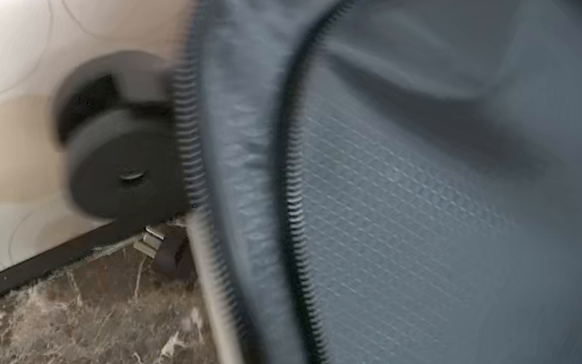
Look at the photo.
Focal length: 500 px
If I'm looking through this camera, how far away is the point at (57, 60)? about 31.4 cm
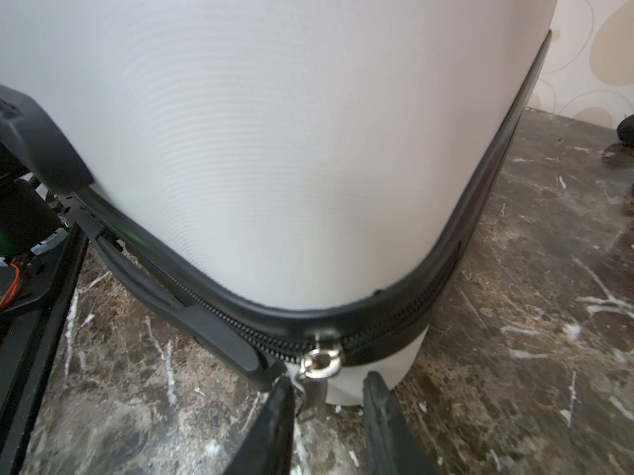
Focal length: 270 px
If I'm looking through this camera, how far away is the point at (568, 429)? about 14.1 cm
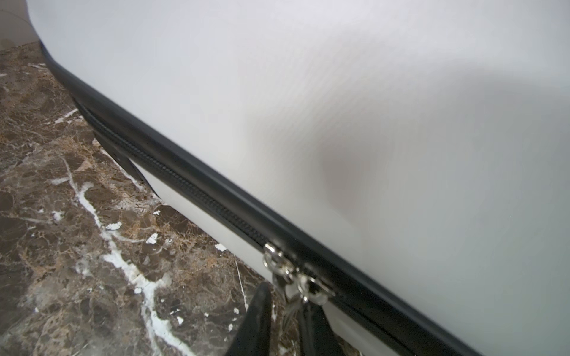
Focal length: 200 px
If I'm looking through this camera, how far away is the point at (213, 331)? about 15.1 cm
